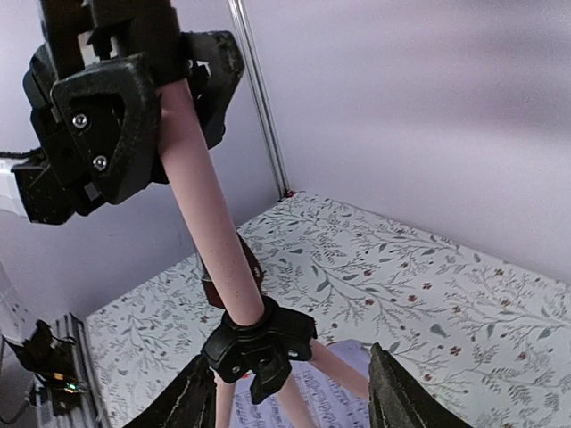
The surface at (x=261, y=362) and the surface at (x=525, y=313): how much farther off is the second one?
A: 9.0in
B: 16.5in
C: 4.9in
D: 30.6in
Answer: A: 9.0in
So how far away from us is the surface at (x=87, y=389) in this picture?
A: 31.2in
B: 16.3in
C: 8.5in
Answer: B: 16.3in
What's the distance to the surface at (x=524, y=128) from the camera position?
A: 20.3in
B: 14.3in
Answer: B: 14.3in
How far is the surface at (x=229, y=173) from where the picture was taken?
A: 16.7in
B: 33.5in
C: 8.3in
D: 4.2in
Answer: B: 33.5in
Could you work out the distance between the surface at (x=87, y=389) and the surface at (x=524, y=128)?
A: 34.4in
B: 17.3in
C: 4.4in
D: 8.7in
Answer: A: 34.4in
